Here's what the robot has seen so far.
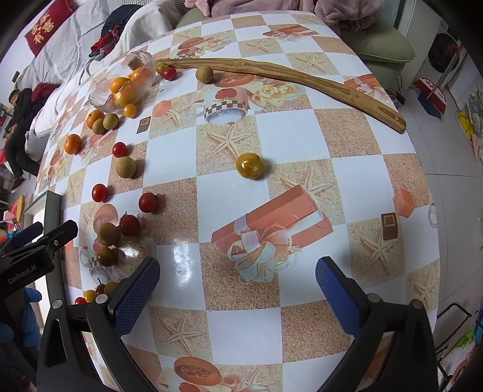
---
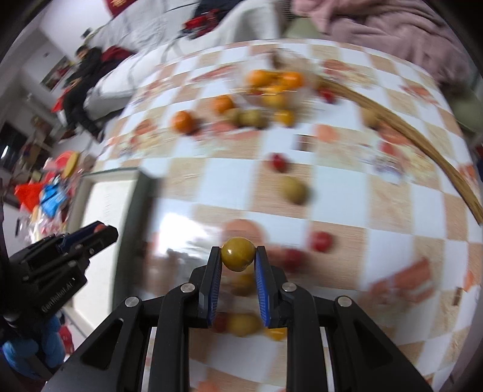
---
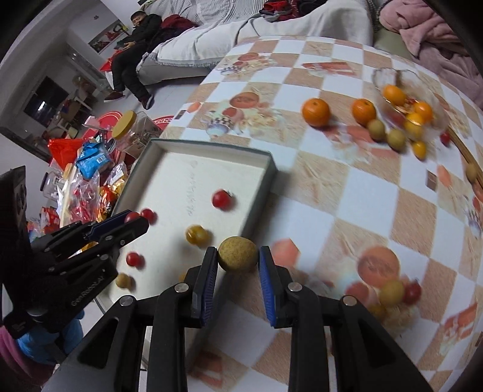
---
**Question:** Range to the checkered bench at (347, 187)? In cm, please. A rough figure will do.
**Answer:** 17 centimeters

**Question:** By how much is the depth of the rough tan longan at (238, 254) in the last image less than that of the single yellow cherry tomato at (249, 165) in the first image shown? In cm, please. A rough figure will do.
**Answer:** 4 centimeters

